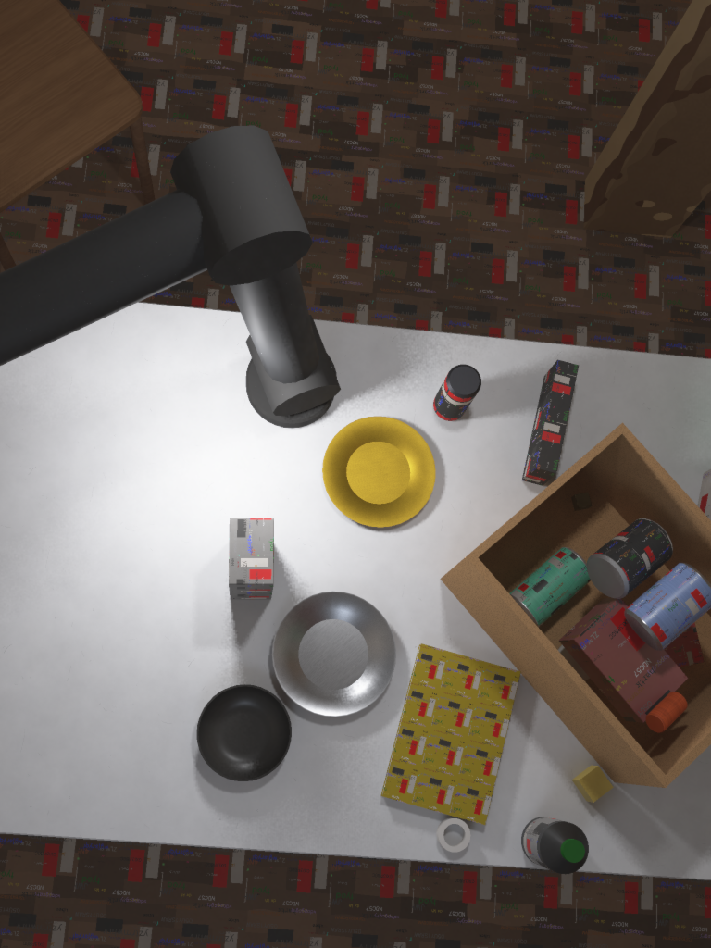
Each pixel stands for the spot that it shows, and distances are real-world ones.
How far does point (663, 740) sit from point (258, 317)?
0.865 m

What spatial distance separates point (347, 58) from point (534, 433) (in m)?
1.586

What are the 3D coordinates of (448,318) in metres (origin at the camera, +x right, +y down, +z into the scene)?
(0.230, -0.386, 2.872)

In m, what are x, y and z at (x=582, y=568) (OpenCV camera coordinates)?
(0.342, 0.143, 1.742)

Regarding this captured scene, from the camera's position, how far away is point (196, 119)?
2.931 m

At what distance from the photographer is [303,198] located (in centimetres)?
290.8

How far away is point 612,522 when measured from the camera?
1.830 meters

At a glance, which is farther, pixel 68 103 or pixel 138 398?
pixel 68 103

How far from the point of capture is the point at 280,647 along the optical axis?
5.659 feet

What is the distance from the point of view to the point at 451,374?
172.3 cm

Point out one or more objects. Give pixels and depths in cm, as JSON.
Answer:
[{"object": "book", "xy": [451, 734], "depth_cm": 171.7}, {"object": "box", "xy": [251, 558], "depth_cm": 159.5}]

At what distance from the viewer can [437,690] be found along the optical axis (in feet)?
5.675

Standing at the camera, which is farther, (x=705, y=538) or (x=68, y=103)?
(x=68, y=103)

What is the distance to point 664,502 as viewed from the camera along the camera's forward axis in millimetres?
1672

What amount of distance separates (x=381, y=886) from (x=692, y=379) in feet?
4.407

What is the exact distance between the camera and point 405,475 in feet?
5.957

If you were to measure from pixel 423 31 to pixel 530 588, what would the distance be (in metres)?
1.875

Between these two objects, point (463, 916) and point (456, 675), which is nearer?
point (456, 675)
